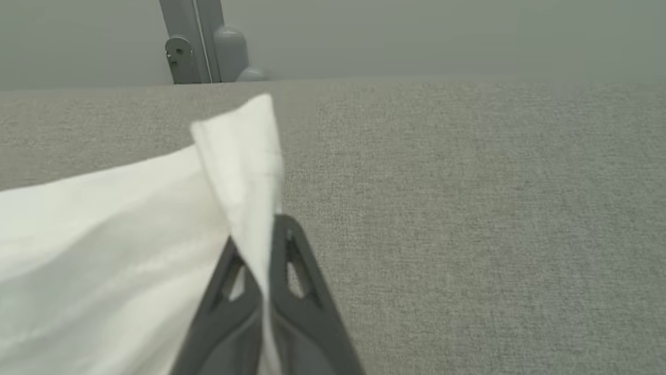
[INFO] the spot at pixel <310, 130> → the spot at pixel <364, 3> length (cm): 31.0
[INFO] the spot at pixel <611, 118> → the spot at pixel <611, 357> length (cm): 15.1
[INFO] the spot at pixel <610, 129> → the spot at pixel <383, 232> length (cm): 15.2
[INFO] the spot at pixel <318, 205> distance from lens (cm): 27.0
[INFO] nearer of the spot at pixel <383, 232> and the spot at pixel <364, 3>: spot at pixel <383, 232>
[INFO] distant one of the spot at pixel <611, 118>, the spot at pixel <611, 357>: spot at pixel <611, 118>
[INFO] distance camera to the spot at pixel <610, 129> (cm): 31.8
